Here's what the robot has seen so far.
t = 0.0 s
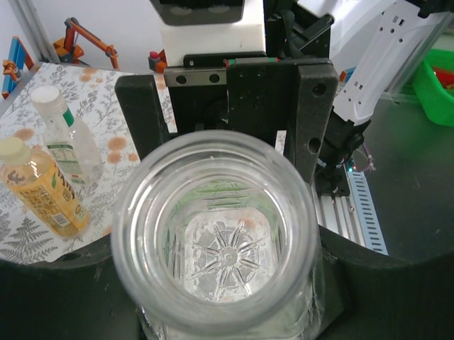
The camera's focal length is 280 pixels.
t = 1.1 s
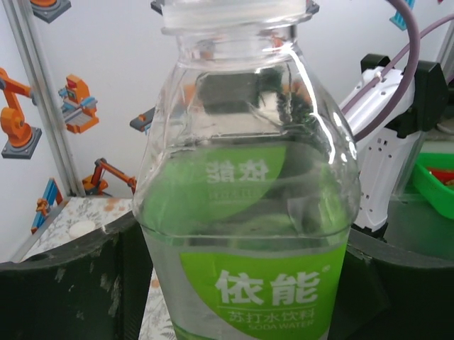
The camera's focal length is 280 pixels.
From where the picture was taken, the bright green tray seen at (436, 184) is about 76.0 cm away.
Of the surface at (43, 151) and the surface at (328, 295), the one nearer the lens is the surface at (328, 295).
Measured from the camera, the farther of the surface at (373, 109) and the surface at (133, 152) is the surface at (133, 152).
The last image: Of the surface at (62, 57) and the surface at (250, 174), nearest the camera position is the surface at (250, 174).
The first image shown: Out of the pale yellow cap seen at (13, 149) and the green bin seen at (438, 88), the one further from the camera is the green bin.
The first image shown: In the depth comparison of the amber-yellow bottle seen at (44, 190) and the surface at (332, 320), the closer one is the surface at (332, 320).
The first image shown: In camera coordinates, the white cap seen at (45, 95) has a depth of 39.0 cm.
